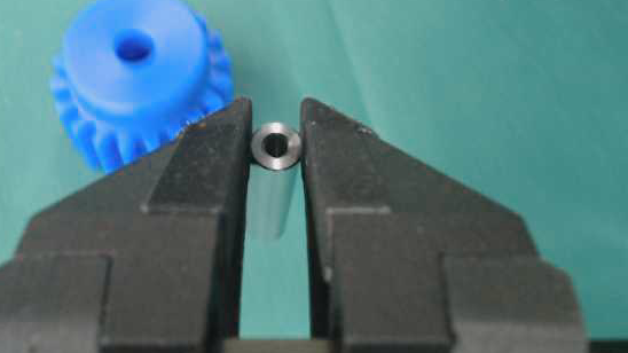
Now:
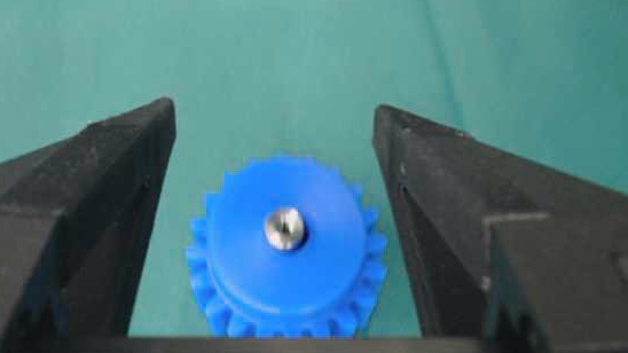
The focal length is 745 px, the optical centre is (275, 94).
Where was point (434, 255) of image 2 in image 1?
on the gripper
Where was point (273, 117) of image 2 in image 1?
out of view
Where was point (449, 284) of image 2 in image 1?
on the gripper
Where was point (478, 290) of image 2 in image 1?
on the gripper
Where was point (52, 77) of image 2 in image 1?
out of view
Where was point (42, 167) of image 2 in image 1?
on the gripper
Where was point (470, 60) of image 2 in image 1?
out of view
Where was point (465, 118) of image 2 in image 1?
out of view
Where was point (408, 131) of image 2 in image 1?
on the gripper
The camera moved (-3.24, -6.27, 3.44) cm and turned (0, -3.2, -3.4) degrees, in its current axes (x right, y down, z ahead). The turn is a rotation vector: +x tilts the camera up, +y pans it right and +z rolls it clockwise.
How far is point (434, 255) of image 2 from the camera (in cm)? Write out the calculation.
Same point in image 1: it moves with the camera, so can't triangulate
Depth ≈ 12.3 cm
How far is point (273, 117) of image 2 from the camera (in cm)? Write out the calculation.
Same point in image 1: out of view, so can't triangulate
Depth ≈ 29.7 cm
